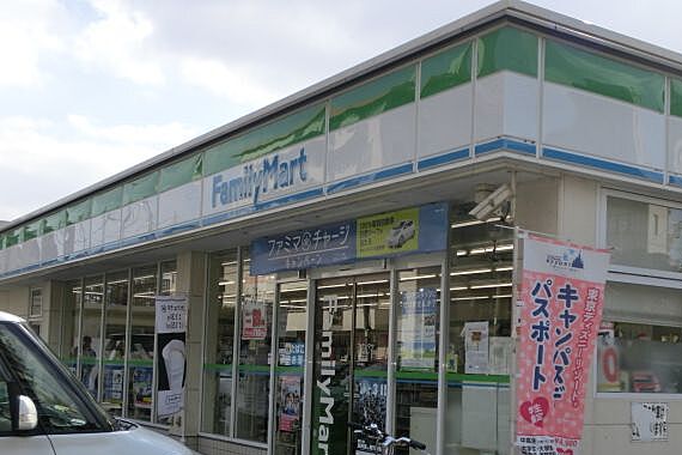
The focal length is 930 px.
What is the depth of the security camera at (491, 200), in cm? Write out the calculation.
Opposite edges: (474, 218), (511, 186)
True size ≈ 39.0 cm
Size in pixels = sqrt((511 - 474)^2 + (218 - 186)^2) = 49 px
Depth = focal length * true size / size in pixels = 930 * 39.0 / 49 = 740.2 cm
